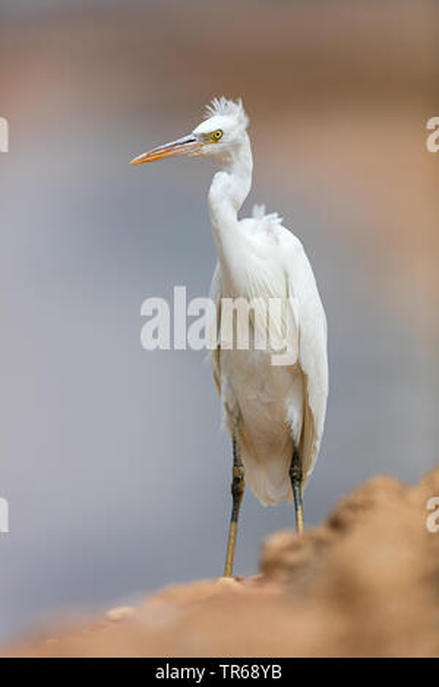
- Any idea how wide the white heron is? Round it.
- 14 centimetres
